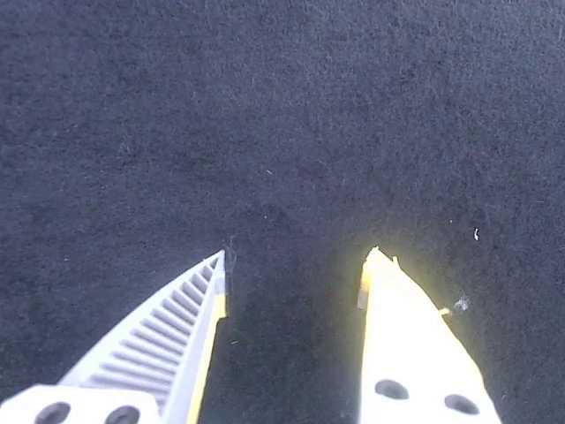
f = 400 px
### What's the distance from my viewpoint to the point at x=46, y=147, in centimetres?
Looks like 13.9 cm.

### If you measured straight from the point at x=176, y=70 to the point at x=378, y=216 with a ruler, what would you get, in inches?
About 4.2 in apart.

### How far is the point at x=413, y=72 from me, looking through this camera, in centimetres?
About 18.4 cm.

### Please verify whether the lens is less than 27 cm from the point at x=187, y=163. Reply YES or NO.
YES

